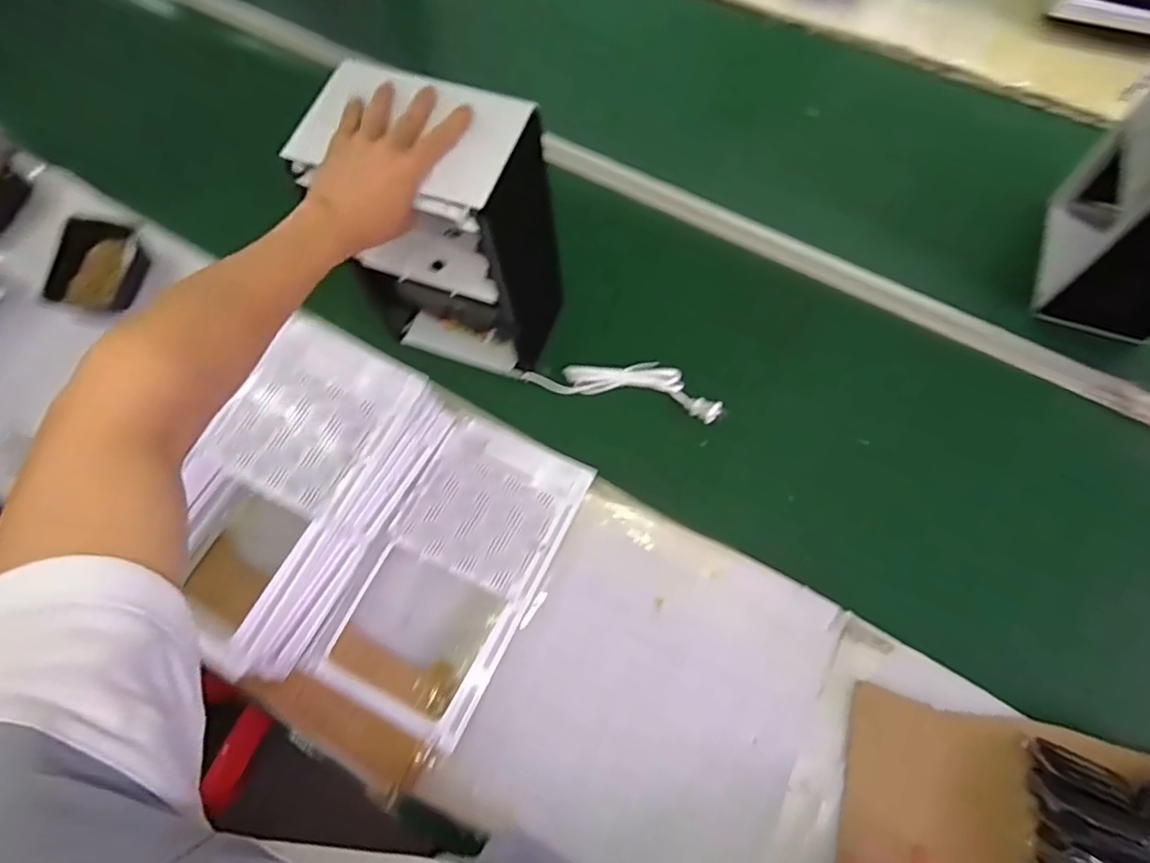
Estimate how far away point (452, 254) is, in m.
0.669
